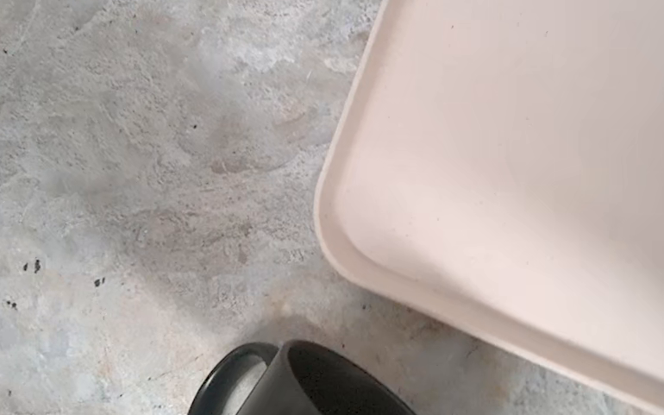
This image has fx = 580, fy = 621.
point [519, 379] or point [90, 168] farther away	point [90, 168]
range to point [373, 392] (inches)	9
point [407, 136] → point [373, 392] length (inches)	4
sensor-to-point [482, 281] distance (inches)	9
